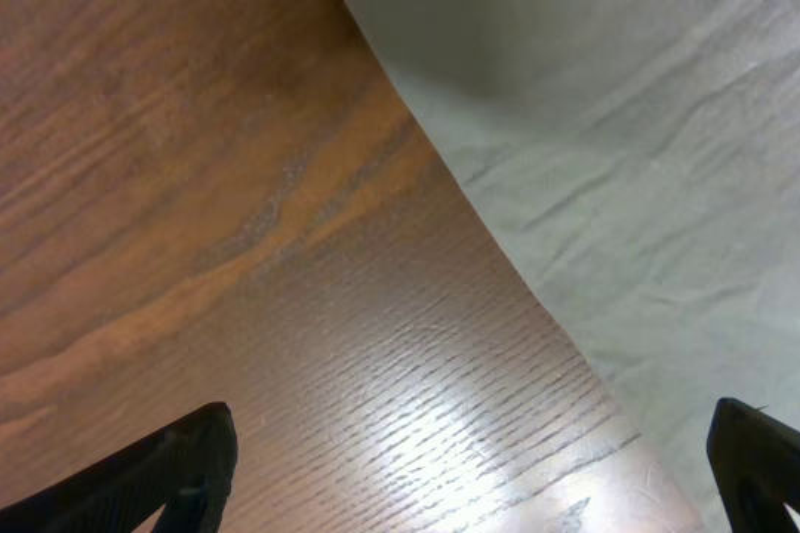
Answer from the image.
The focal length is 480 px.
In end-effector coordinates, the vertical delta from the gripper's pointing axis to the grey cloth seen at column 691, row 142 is 36 mm up.
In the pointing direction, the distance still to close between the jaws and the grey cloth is 123 mm.
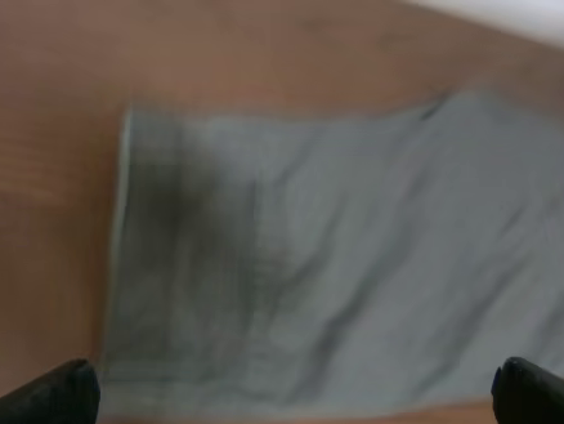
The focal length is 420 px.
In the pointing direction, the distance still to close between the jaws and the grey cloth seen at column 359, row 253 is 260 mm.
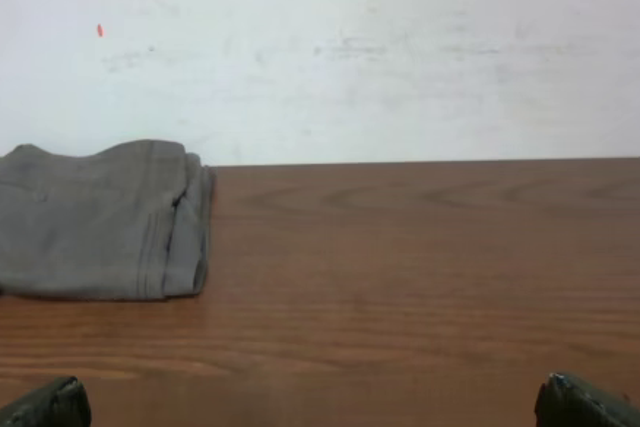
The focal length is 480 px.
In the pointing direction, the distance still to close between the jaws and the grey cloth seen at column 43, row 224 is 307 mm.
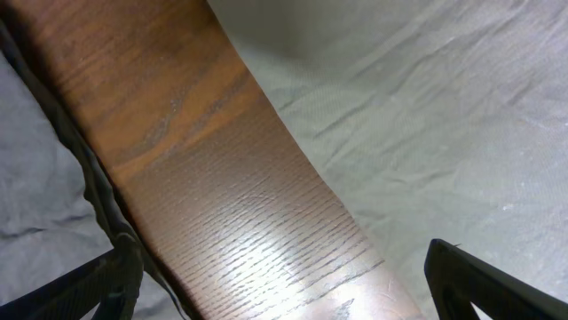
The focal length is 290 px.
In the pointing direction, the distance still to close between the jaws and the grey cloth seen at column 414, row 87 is 123 mm.
